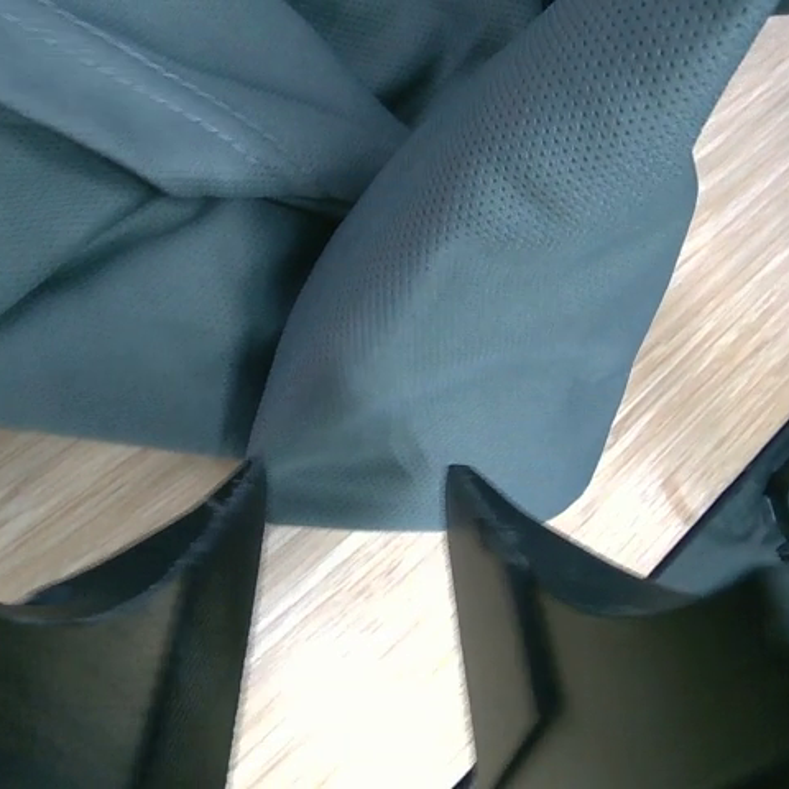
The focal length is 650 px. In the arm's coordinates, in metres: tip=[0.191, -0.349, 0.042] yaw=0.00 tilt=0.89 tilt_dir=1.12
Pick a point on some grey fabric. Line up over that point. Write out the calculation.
Grey fabric: at (101, 189)
Spot straight below the gripper: (360, 477)
Offset right in the picture: about -0.053 m
Offset up in the picture: about 0.060 m
Picture right, in the arm's axes = (cos(yaw), sin(yaw)) = (cos(0.00), sin(0.00)) = (1.000, 0.000)
Picture up, in the arm's axes = (-sin(yaw), cos(yaw)) = (0.000, 1.000)
Move = offset right * picture right + offset up * picture up = -0.053 * (1.000, 0.000) + 0.060 * (0.000, 1.000) = (-0.053, 0.060) m
New position = tip + move = (0.191, -0.349) + (-0.053, 0.060) = (0.138, -0.289) m
Length of the move = sqrt((-0.053)^2 + 0.060^2) = 0.080 m
Lined up before the move (within 0.02 m)? 0.080 >= 0.02, so no
